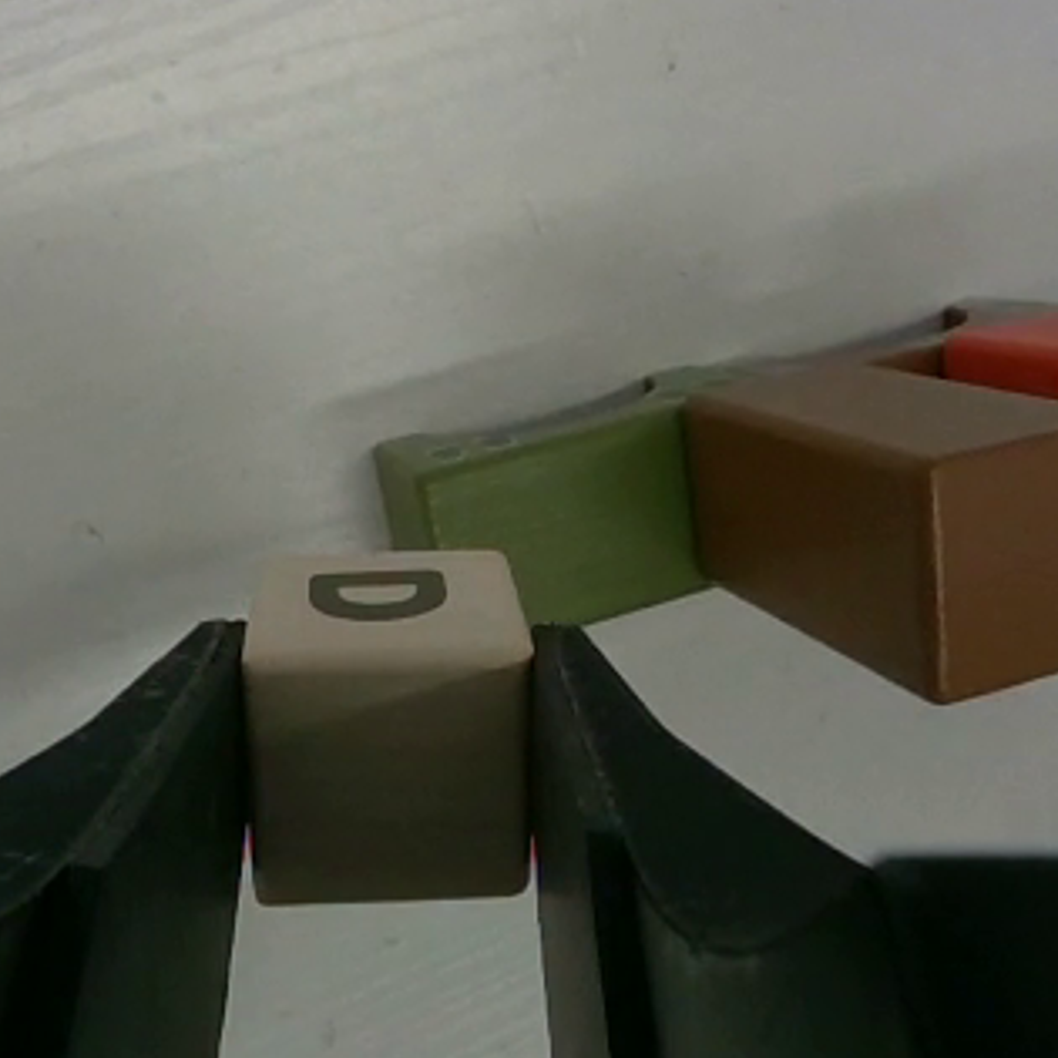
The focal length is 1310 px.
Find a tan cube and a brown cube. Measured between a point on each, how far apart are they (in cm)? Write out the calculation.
Tan cube: pixel (381, 656), depth ≈ 12.8 cm
Brown cube: pixel (942, 529), depth ≈ 14.7 cm
Difference in the image plane ≈ 6.3 cm
Depth difference = 14.7 - 12.8 = 1.9 cm
Straight-line distance = √(difference in the image plane² + depth difference²) = √(6.3² + 1.9²) = 6.6 cm
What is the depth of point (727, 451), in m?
0.19
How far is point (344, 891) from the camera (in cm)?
13.6
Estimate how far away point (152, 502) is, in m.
0.22
